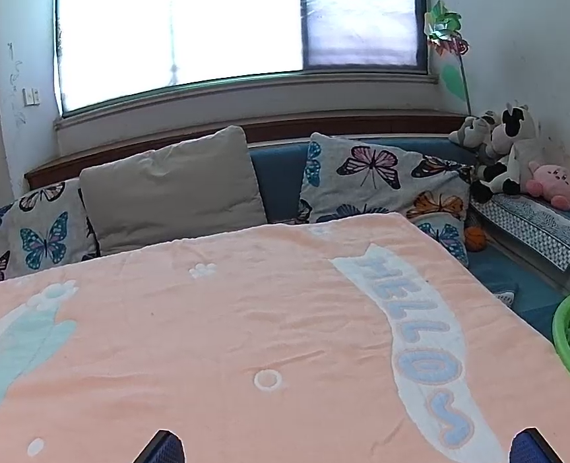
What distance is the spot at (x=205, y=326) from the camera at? roughly 17.1 inches
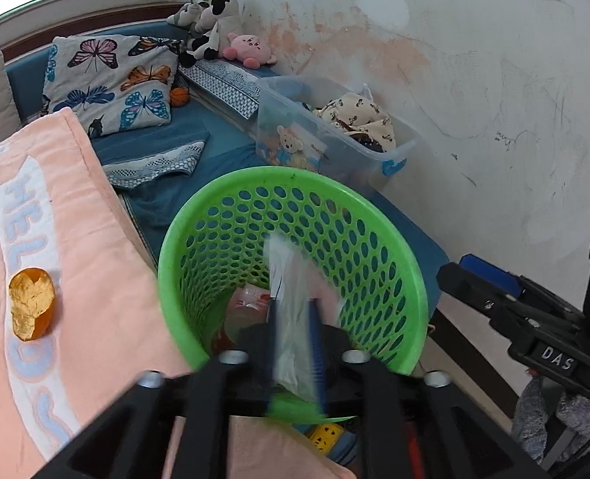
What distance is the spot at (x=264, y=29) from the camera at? roughly 34.5 inches
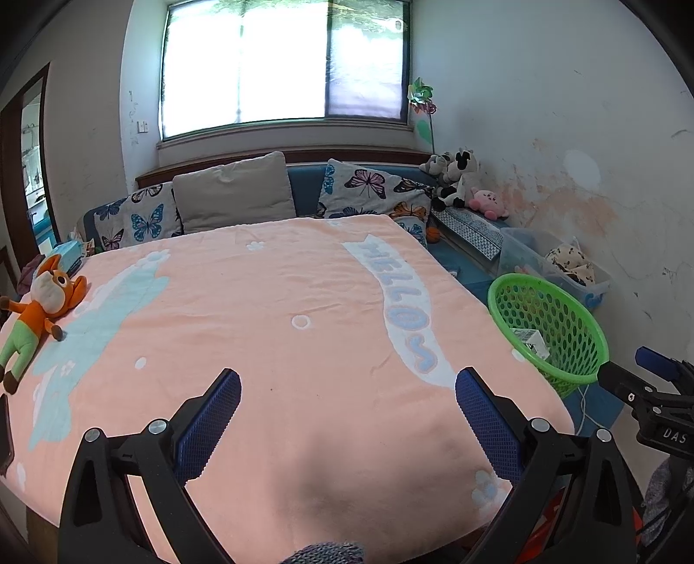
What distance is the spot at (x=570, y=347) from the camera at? roughly 15.6 inches
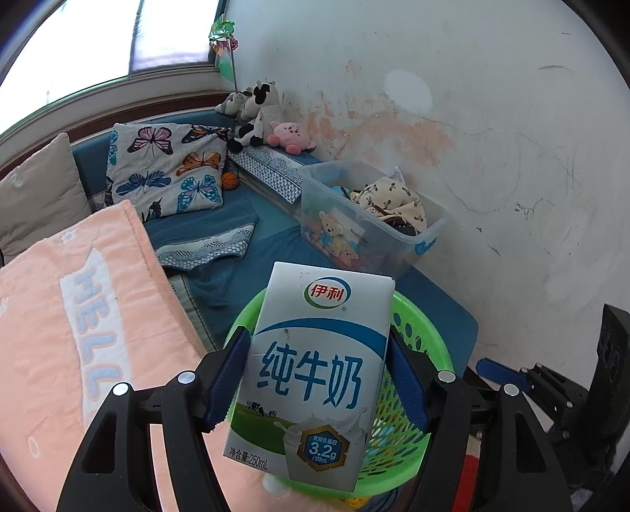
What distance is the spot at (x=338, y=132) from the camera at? roughly 35.3 inches
